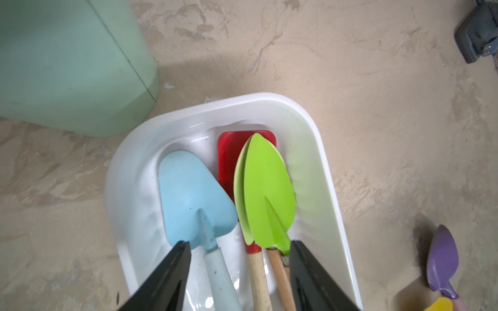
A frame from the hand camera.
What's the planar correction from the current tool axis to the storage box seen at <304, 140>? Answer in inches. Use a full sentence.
It's 2.3 inches right and 0.9 inches up in the gripper's frame.

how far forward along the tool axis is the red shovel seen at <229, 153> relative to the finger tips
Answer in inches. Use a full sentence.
The axial distance from the jaws to the red shovel seen at <229, 153> is 3.6 inches.

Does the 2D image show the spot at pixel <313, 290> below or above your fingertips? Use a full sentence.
The spot at pixel <313, 290> appears below the fingertips in the 2D image.

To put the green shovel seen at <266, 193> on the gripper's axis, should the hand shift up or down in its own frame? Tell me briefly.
You'd move down.

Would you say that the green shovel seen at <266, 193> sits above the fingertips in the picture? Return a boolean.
True.

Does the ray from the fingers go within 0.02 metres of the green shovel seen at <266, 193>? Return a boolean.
False

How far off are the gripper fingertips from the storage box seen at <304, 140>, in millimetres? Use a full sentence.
The distance separating the storage box seen at <304, 140> from the fingertips is 107 millimetres.

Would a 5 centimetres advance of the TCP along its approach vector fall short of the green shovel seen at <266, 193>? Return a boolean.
True

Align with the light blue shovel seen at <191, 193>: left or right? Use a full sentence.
From the hand's current position, the light blue shovel seen at <191, 193> is to the left.

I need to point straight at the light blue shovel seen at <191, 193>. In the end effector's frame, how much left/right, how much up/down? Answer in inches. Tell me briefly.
Shift 1.9 inches left and 0.9 inches down.

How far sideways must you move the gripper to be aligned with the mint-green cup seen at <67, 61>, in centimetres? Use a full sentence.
Taken left-right from the claw, the mint-green cup seen at <67, 61> is located 7.2 centimetres left.

